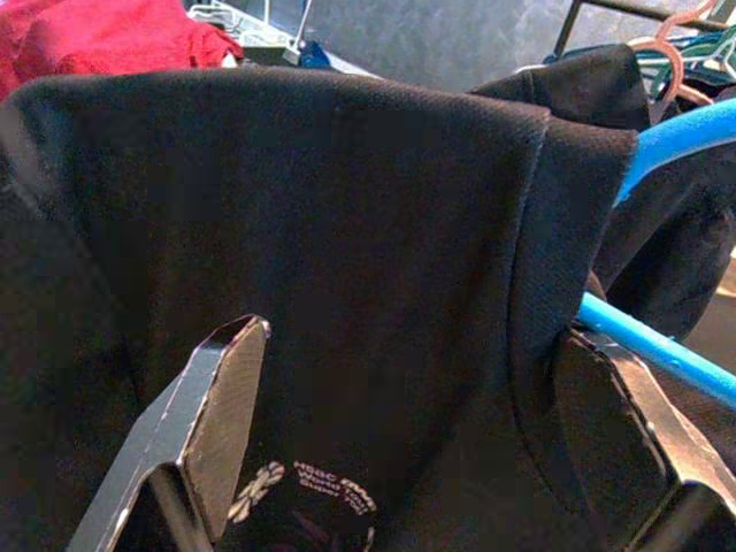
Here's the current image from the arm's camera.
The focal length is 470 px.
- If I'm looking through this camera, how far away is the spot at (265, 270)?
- 12.9 cm.
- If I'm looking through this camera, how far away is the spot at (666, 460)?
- 6.5 cm.
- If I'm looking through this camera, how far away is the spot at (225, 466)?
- 8.0 cm.
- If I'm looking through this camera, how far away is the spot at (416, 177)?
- 10.2 cm.
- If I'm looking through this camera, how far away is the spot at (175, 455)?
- 6.5 cm.
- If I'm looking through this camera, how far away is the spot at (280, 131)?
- 11.2 cm.
